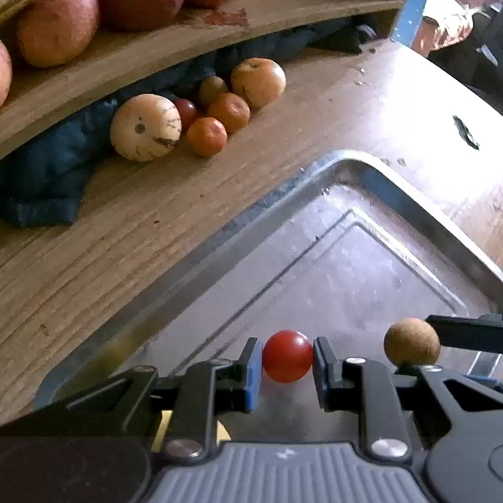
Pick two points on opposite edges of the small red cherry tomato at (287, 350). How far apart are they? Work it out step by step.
Actual span ≈ 2.5 cm
Edges: (287, 329), (287, 383)
Span in the image = 383 − 329 = 54 px
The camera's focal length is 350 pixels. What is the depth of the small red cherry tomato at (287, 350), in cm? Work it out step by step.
Distance = focal length × actual span ÷ span in the image = 350 × 2.5 ÷ 54 = 16.2 cm
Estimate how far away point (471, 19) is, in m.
1.410
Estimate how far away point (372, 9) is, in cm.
32.6
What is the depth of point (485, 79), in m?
1.399
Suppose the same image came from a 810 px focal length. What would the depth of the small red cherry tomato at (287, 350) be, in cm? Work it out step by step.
Distance = focal length × actual span ÷ span in the image = 810 × 2.5 ÷ 54 = 37.5 cm
